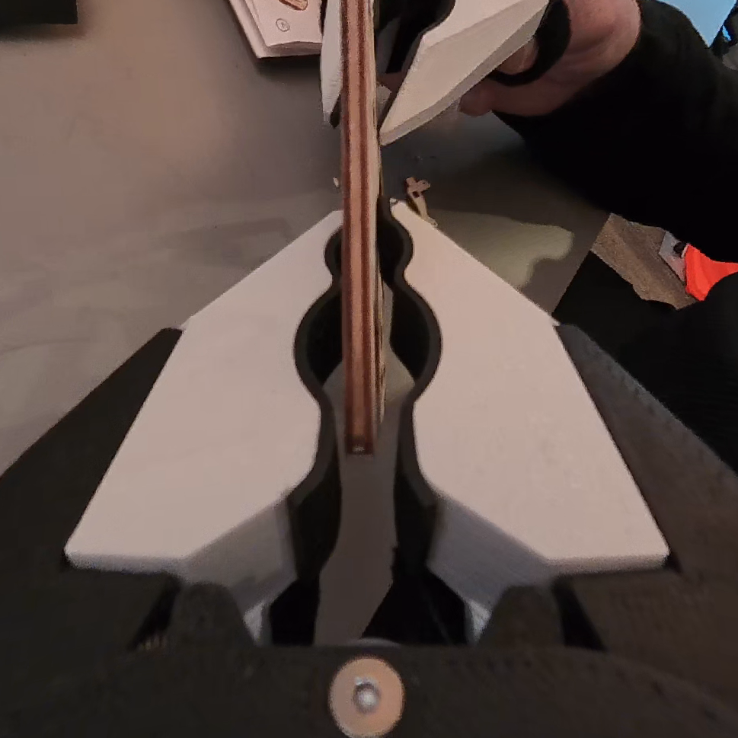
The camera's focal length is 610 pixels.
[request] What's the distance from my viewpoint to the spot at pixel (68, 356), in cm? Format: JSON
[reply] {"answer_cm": 19.0}
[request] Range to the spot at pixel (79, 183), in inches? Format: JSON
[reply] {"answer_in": 8.0}
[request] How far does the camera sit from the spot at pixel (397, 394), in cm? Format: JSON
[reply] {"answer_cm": 25.4}
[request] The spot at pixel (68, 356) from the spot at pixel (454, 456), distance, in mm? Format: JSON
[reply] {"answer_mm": 154}
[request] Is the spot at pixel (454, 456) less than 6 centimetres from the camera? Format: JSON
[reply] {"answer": false}
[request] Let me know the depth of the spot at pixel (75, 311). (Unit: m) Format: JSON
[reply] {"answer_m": 0.194}
